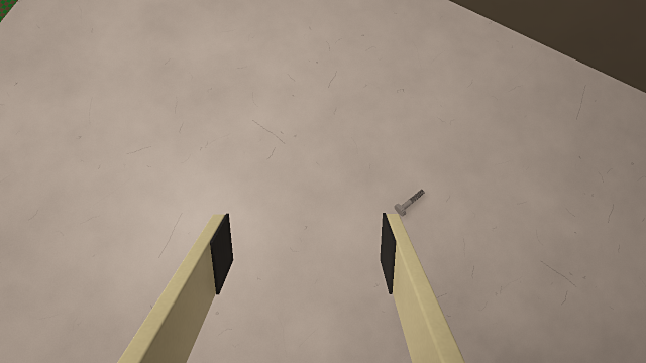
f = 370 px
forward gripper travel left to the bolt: 19.8cm
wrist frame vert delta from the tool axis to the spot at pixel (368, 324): 16.5cm down
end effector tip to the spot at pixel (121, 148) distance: 27.9cm
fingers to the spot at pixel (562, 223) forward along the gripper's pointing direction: 20.6cm
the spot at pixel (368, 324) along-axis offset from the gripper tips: 14.7cm
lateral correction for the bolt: Right
